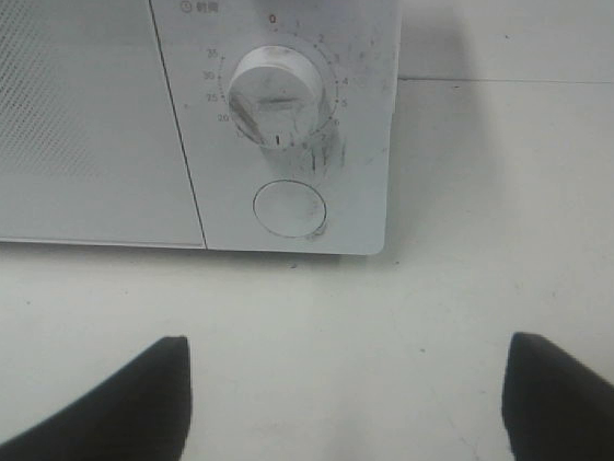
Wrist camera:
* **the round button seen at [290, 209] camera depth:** 10 inches
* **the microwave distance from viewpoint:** 9 inches
